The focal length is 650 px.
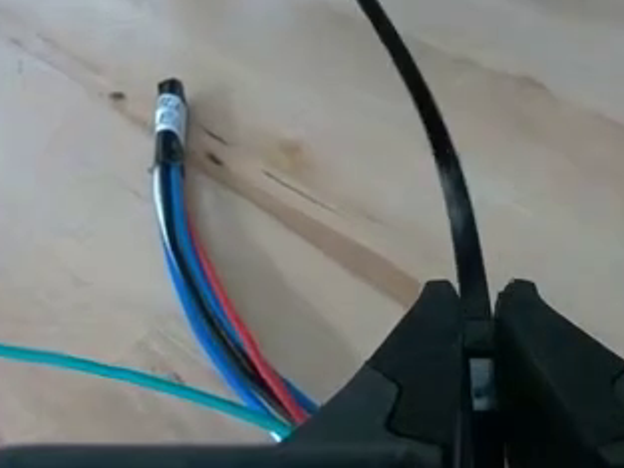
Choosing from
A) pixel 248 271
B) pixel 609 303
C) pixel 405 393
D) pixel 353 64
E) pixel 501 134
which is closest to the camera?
pixel 405 393

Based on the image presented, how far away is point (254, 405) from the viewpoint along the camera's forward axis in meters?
0.152

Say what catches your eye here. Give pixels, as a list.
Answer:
- cables (212,285)

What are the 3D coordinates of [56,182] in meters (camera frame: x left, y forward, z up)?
(0.075, 0.208, 0.016)

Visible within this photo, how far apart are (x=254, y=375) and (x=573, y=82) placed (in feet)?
0.482

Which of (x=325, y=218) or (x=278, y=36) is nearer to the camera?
(x=325, y=218)

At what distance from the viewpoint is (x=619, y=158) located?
0.621 feet

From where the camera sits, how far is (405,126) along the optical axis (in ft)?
0.683

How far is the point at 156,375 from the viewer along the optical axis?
163 millimetres

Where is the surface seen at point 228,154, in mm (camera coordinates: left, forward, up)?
(25, 208, 25)

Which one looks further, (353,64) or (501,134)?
(353,64)

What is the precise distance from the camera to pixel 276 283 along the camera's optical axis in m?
0.175

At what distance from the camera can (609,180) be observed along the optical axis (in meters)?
0.184

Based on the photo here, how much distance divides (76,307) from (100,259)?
1.5cm

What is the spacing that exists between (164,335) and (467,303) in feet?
0.317

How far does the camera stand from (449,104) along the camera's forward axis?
212mm

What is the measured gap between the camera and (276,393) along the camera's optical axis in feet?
0.498

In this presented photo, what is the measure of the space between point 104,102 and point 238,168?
5.9cm
